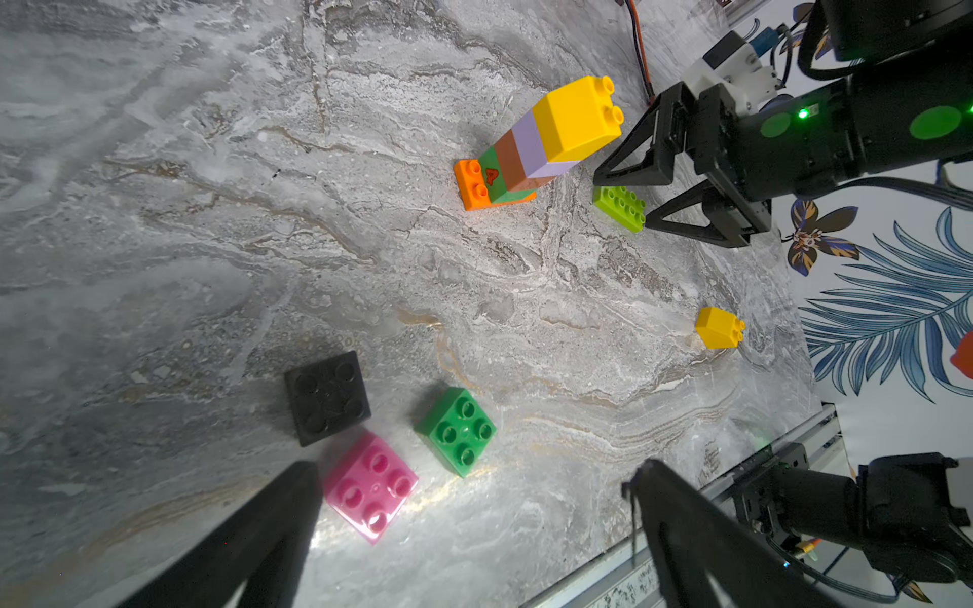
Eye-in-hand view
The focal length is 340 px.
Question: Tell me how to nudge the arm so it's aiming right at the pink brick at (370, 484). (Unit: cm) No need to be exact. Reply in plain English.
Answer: 5 cm to the left and 6 cm down in the gripper's own frame.

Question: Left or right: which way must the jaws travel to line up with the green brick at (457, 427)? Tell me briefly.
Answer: Looks like left.

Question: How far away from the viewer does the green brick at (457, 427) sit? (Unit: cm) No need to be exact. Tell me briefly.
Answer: About 19 cm from the camera.

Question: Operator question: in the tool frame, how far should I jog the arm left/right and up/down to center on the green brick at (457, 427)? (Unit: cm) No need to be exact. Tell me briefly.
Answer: Shift 1 cm to the left and 6 cm down.

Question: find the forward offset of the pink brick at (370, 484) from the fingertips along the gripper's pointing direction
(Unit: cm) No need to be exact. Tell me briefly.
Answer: It's 4 cm.

